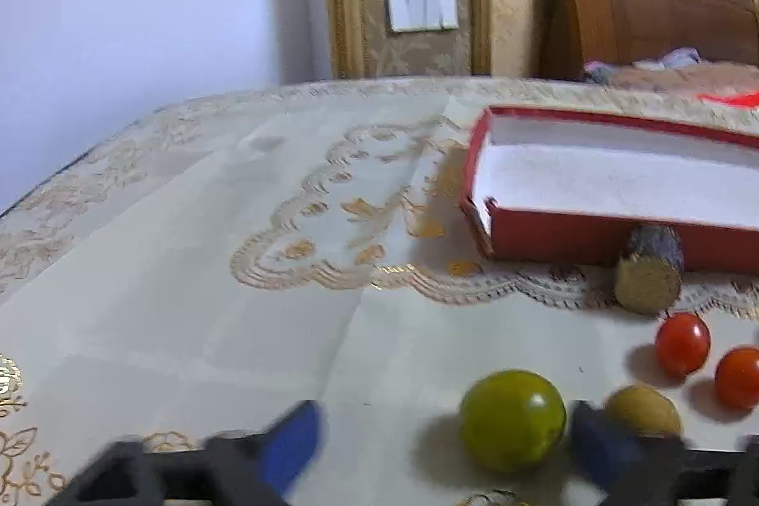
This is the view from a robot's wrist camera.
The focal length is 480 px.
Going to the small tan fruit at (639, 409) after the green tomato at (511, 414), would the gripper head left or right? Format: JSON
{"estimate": "right"}
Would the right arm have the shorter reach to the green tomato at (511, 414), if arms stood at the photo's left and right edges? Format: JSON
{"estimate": "yes"}
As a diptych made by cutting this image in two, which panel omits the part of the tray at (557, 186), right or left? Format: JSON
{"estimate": "left"}
